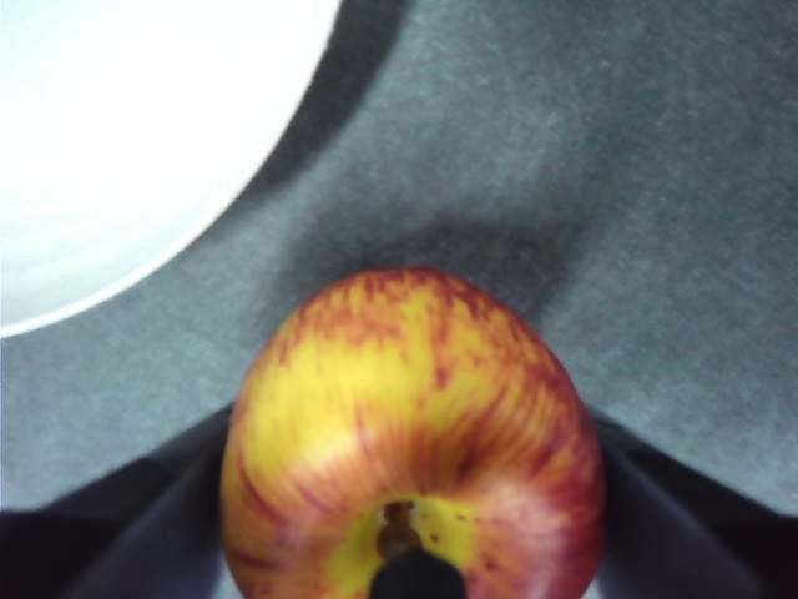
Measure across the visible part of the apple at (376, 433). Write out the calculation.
Physical span ~ 6.1 cm
Endpoints: (230, 433), (595, 433)
Span in pixels = 595 - 230 = 365 px
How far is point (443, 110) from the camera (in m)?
0.130
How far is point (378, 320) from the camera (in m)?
0.087
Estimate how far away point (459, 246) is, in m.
0.138
